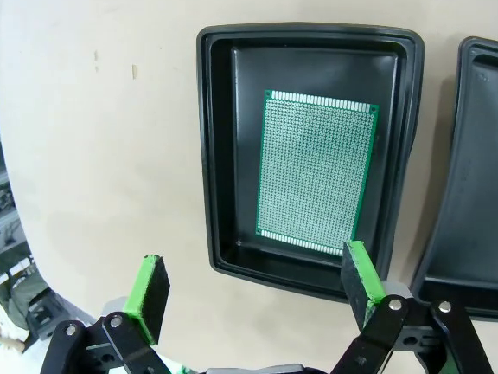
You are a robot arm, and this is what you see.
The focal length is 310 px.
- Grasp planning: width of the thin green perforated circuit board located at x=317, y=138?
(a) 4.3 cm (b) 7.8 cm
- (b) 7.8 cm
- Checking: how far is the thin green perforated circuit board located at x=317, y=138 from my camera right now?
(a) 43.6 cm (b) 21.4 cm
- (b) 21.4 cm
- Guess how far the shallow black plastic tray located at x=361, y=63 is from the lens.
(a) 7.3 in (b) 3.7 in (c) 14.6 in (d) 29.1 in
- (a) 7.3 in
